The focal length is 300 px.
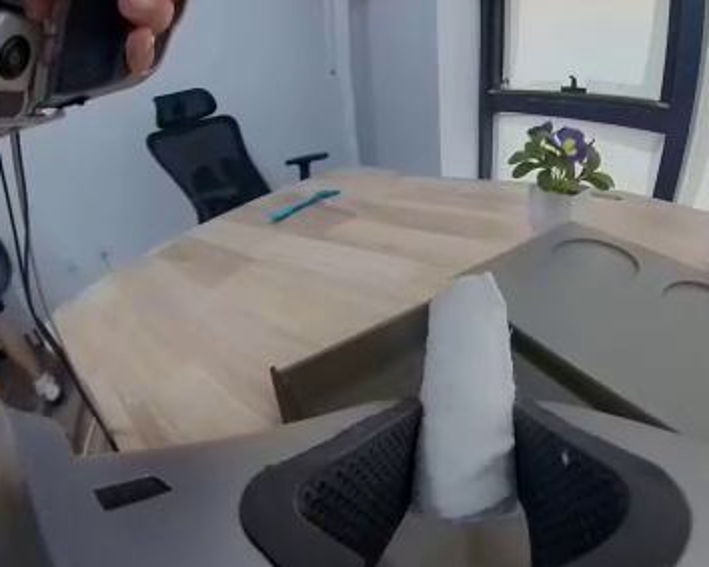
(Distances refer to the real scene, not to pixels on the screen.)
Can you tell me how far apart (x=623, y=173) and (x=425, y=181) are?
0.853 meters

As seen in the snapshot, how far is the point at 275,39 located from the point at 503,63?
143.6 cm

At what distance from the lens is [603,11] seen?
563 mm

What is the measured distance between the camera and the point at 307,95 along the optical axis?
188.0cm

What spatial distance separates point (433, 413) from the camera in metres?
0.102

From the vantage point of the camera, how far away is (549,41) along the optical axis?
0.823 meters

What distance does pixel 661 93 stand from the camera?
506mm

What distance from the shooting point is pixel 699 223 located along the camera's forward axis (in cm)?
27.9

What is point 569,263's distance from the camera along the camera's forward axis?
0.213m

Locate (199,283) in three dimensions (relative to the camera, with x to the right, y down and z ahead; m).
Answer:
(-0.212, 0.003, 0.423)

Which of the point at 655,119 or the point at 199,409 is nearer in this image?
the point at 199,409

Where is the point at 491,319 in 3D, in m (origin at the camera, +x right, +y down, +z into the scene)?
(0.052, 0.015, 0.109)

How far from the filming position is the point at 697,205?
1.856 ft

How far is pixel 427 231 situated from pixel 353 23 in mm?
1728

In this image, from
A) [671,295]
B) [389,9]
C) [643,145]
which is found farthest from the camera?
[389,9]

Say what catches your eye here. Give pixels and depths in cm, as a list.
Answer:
- white roll (469,367): 10.2 cm

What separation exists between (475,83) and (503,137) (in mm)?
306

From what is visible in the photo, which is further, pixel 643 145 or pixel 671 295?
pixel 643 145
